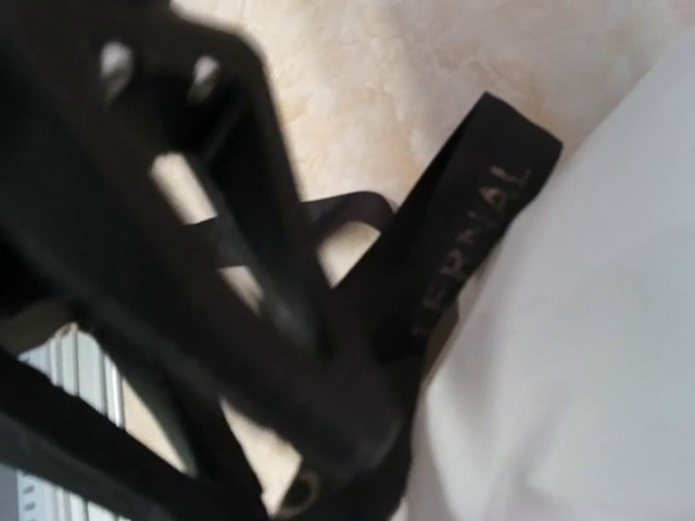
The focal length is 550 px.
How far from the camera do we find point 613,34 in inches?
6.44

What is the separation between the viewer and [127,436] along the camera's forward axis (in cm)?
8.3

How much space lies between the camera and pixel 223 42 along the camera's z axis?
0.101 metres

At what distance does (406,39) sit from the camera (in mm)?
217

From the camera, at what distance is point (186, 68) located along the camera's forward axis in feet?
0.290

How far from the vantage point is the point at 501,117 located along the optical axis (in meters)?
0.137

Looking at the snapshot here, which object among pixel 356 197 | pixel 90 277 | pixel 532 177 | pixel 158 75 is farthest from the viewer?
pixel 356 197

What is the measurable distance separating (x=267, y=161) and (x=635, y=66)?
129 mm

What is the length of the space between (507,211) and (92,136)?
0.096 m

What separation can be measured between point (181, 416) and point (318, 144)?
0.153 metres

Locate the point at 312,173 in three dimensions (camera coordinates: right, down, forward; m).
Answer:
(-0.013, -0.037, 0.230)

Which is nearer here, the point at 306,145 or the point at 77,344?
the point at 306,145

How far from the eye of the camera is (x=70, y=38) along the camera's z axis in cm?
6.6

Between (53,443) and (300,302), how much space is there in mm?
44

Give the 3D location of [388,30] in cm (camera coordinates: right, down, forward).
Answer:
(2.0, -9.7, 22.4)

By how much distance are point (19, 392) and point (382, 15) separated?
210mm

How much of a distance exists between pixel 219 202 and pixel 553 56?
0.440ft

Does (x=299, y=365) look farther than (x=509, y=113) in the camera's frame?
No

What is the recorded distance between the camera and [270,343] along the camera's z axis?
0.247 feet

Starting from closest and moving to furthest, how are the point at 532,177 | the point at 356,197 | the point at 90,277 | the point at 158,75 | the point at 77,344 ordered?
the point at 90,277
the point at 158,75
the point at 532,177
the point at 356,197
the point at 77,344

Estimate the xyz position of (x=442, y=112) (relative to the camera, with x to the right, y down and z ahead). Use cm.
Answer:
(3.7, -5.5, 19.8)

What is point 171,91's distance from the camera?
0.291 ft

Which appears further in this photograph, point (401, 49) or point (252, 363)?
point (401, 49)
